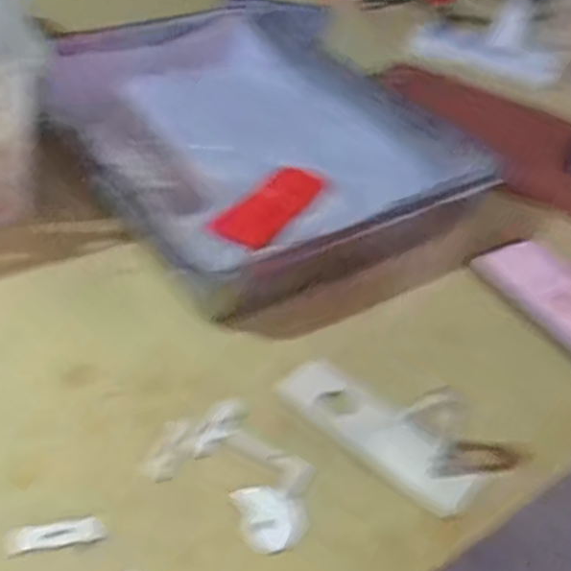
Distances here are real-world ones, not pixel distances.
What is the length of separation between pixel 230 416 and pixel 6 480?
14.7 centimetres

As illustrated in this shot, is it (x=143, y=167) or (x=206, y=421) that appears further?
(x=143, y=167)

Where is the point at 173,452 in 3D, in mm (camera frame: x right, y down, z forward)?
(-73, 109, 482)

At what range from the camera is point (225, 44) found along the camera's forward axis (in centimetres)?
89.3

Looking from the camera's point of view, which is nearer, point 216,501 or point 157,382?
point 216,501

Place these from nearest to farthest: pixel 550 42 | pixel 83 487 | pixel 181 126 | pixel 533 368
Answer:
pixel 83 487
pixel 533 368
pixel 181 126
pixel 550 42

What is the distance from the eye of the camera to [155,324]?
0.57 metres

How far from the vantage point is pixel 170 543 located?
0.43m

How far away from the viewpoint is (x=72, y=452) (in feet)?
1.55

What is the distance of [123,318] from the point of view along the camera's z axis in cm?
57.7

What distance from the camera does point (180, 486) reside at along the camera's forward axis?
0.47m

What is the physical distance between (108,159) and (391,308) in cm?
30.3

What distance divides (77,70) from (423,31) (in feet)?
1.71

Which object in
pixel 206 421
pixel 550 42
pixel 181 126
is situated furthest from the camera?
pixel 550 42

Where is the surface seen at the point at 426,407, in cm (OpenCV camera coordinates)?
(8.7, 7.5, 45.8)

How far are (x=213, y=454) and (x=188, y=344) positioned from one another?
10.9 cm

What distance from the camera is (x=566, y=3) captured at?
3.628ft

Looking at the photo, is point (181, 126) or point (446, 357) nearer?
point (446, 357)

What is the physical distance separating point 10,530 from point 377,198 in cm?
45.7

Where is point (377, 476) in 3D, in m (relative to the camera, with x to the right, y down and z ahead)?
(0.060, 0.125, 0.484)

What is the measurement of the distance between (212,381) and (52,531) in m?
0.15

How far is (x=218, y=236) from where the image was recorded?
64.7 cm

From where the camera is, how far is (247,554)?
433 millimetres
